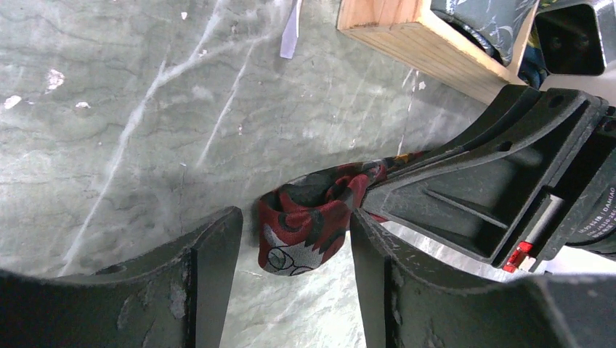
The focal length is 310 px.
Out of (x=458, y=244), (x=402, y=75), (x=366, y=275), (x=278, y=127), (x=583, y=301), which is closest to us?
(x=583, y=301)

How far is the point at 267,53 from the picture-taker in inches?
5.62

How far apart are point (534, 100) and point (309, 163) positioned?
134mm

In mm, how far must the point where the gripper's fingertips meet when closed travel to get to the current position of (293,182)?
24

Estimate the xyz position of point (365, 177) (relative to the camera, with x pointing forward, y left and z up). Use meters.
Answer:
(0.170, -0.031, -0.001)

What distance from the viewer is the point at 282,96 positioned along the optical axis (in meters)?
0.153

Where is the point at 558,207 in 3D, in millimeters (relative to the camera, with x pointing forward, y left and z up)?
(162, -132, -17)

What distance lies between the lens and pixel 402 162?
0.680 feet

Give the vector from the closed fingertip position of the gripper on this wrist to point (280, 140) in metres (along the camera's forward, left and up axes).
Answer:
(0.010, 0.007, 0.035)

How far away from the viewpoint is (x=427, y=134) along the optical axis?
241mm

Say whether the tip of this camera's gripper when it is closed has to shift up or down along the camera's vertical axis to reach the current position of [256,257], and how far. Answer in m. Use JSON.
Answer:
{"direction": "down", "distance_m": 0.026}

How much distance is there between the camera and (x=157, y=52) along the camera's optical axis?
0.379 feet

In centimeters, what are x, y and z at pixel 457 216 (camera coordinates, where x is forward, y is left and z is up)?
(18.2, -8.8, -2.4)

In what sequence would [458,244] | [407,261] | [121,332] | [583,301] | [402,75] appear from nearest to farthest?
[583,301]
[121,332]
[407,261]
[458,244]
[402,75]

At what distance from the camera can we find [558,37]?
0.191 m

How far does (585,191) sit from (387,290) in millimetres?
142

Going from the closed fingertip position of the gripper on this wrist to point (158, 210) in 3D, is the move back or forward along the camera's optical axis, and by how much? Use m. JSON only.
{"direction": "back", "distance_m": 0.019}

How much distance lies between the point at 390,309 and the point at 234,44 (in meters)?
0.117

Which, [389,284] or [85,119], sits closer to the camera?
[389,284]

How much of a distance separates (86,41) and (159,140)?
40 millimetres

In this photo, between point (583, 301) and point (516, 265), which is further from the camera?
point (516, 265)

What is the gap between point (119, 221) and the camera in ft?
0.399

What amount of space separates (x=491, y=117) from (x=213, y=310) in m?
0.183

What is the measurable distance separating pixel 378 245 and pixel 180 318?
0.058 m

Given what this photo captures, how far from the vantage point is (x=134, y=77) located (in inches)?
4.44

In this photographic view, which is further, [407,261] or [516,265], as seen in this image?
[516,265]

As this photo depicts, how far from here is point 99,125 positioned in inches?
4.33
